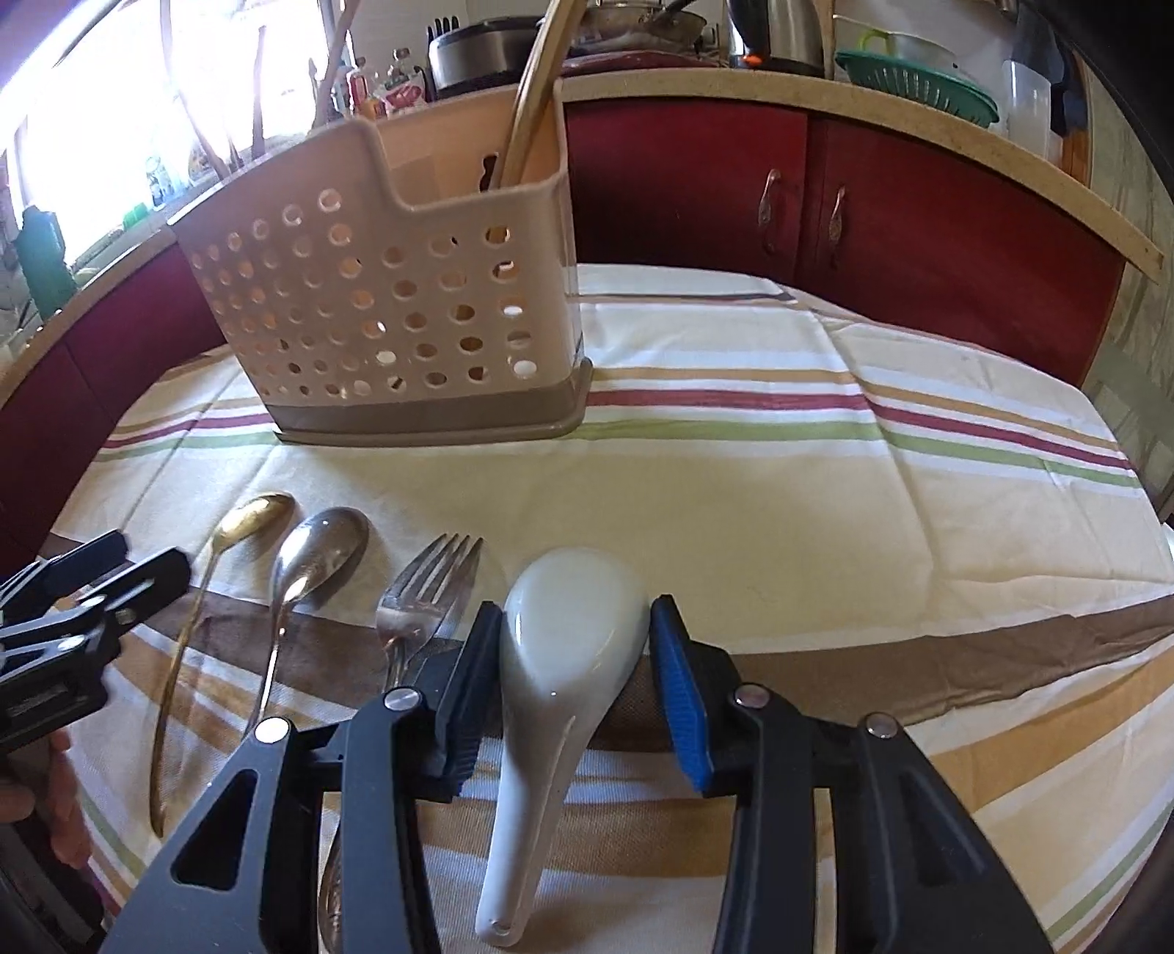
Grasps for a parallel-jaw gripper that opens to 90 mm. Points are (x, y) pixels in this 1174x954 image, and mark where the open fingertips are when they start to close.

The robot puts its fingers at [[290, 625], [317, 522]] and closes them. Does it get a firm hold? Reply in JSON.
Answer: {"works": false, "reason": "slips"}

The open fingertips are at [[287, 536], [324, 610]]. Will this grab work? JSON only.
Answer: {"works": true}

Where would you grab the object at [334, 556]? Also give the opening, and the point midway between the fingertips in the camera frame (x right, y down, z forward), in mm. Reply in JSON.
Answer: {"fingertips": [[292, 525], [343, 604]], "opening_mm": 56, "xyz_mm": [-103, 23, 157]}

